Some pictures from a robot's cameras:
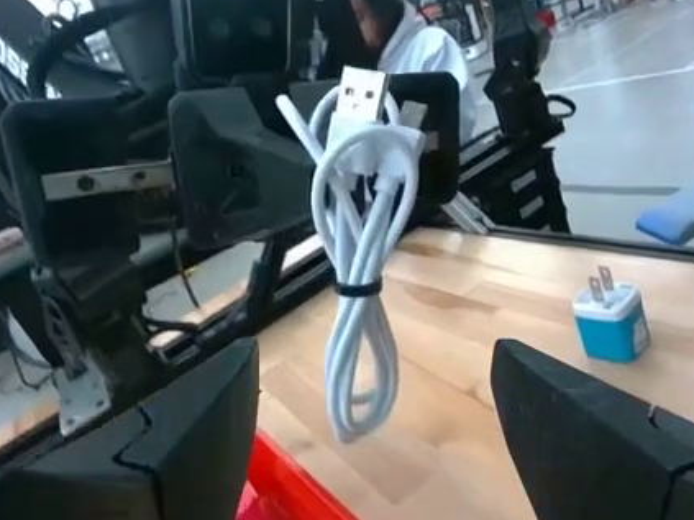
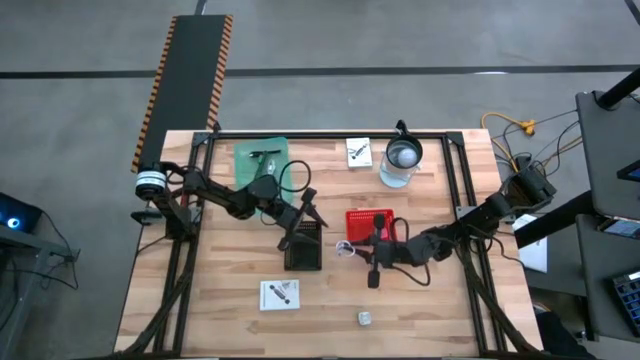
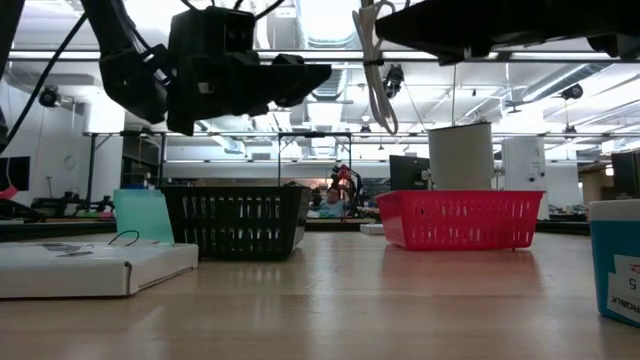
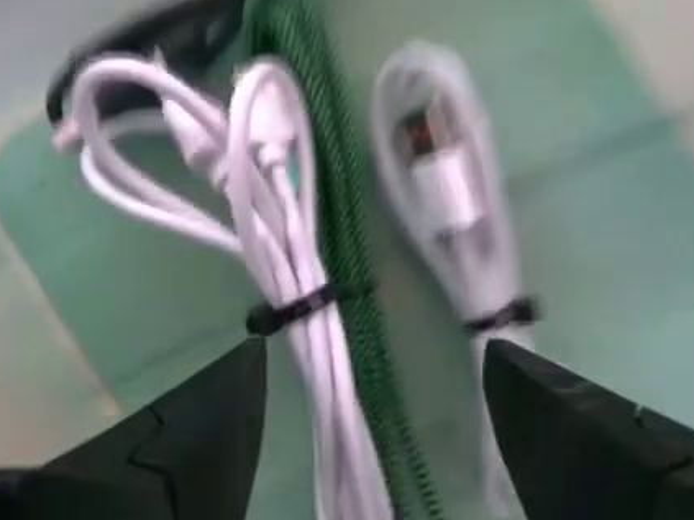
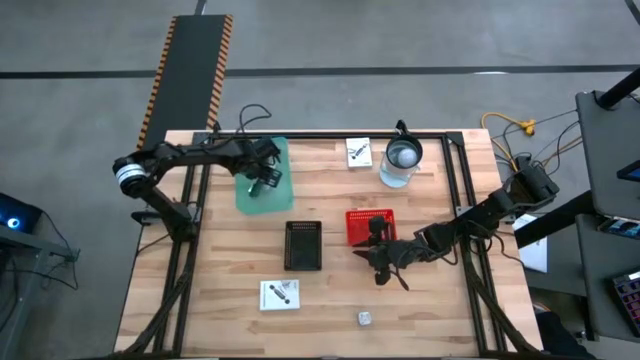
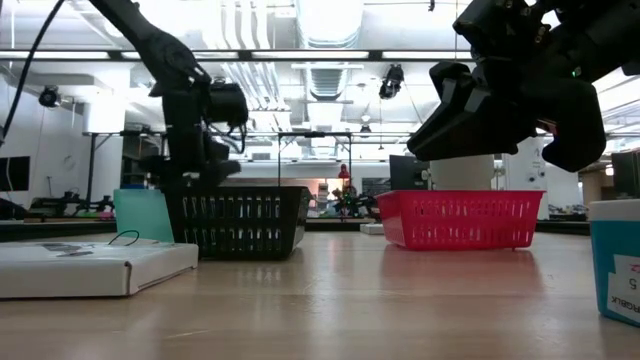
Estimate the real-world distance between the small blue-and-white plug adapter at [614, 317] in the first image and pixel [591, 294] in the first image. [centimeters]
They're about 2.3 cm apart.
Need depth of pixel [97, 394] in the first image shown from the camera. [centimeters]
I'd say 51.7 cm.
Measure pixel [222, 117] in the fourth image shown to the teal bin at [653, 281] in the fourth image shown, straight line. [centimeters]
10.9 cm
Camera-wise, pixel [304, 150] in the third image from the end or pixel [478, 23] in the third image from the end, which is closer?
Pixel [304, 150] in the third image from the end is nearer the lens.
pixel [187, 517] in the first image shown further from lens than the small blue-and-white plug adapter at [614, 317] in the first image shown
no
